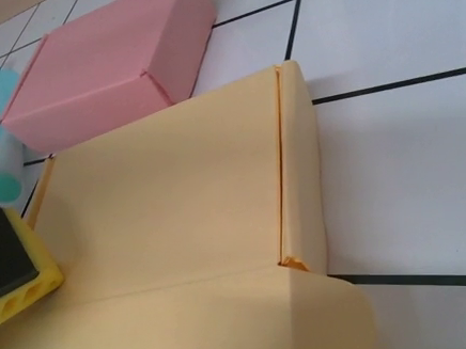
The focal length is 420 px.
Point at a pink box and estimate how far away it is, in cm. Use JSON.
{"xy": [124, 62], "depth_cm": 26.4}
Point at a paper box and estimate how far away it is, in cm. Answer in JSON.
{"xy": [176, 220], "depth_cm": 17.9}
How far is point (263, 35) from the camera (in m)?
0.28
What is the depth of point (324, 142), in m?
0.21
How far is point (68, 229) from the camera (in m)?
0.21
